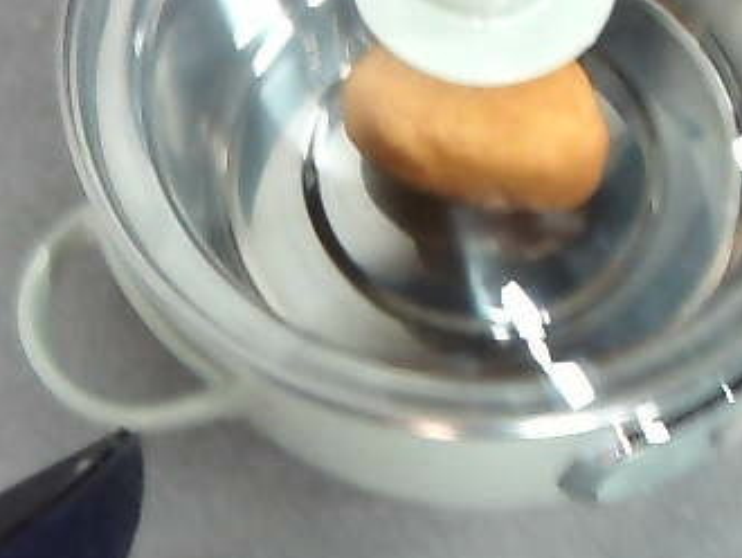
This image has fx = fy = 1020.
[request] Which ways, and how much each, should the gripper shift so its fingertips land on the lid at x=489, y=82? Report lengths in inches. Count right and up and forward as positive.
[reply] [0.1, 0.8, 6.0]
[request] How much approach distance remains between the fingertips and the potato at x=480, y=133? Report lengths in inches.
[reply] 7.5
